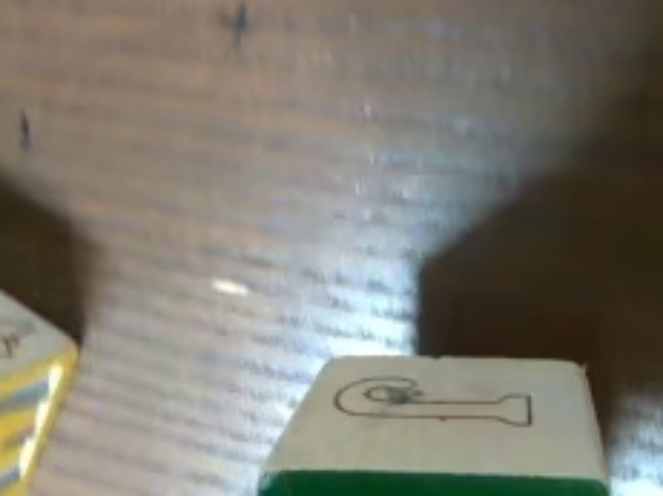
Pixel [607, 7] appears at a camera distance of 0.103 m.
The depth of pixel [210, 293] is 0.131 m.
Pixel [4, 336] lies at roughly 0.135 m from the camera.
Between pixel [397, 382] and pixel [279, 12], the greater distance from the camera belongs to pixel [279, 12].
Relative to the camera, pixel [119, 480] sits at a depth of 0.144 m.
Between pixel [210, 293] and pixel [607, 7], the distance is 0.065 m.
